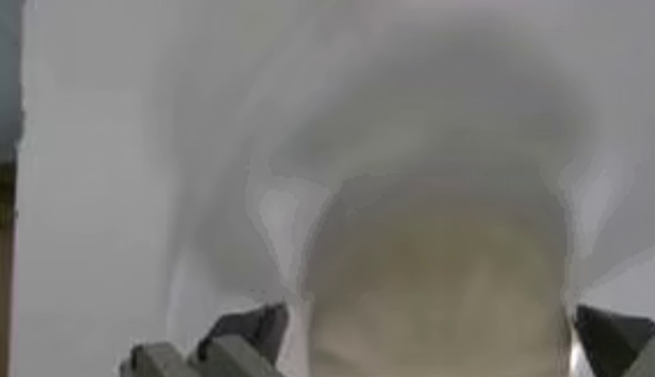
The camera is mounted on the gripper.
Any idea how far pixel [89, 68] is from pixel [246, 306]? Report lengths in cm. 9.7 centimeters.
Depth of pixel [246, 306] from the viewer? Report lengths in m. 0.240 meters.
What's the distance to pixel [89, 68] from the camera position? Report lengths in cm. 26.1 centimeters.
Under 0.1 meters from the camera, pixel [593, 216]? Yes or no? No.
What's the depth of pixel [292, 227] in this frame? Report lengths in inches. 9.4 inches.
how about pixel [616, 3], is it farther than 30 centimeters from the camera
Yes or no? No.
